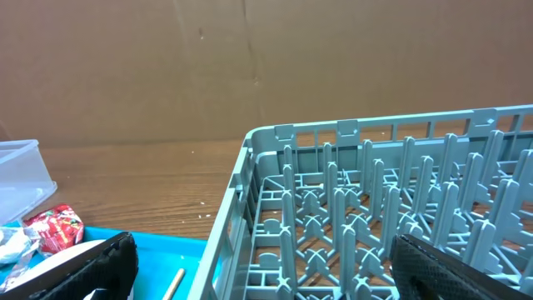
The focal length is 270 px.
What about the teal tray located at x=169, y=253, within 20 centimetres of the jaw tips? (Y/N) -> N.
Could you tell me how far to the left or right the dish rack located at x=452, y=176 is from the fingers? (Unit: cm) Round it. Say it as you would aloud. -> Twenty-seven centimetres right.
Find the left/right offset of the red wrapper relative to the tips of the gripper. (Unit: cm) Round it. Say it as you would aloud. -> Twenty-nine centimetres left.
